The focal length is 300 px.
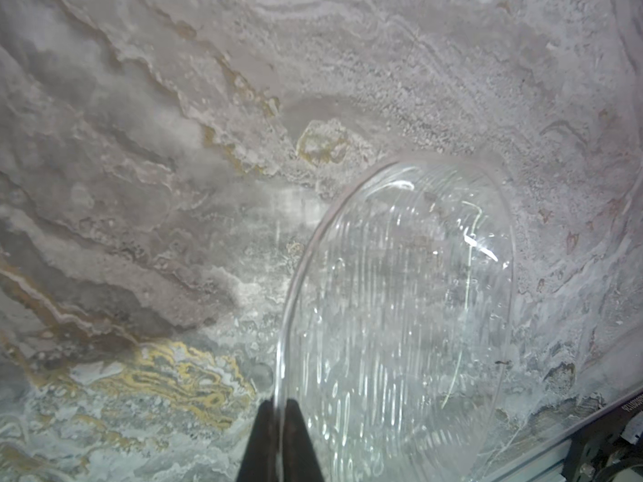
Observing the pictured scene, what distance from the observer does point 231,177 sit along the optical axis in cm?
10.5

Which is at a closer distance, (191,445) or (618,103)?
(191,445)

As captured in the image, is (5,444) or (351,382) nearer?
(5,444)

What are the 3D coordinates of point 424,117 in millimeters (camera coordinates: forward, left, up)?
(140, -43, 50)

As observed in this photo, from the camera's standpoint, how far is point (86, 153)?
0.082 m

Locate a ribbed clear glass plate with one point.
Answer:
(396,327)

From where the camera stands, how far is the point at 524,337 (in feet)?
0.777

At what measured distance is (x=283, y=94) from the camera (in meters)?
0.107

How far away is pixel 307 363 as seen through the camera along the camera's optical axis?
0.145 m

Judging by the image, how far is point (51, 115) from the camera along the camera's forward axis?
76mm

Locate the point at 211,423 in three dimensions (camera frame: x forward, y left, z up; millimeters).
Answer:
(128, 49, -75)

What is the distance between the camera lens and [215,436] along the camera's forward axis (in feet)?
0.430

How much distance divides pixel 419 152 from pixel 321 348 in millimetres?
95

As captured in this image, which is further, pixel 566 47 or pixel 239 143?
pixel 566 47

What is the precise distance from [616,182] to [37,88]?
0.316 meters

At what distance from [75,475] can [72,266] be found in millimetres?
80

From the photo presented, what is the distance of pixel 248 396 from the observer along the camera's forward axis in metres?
0.134

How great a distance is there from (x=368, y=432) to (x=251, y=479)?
0.452ft
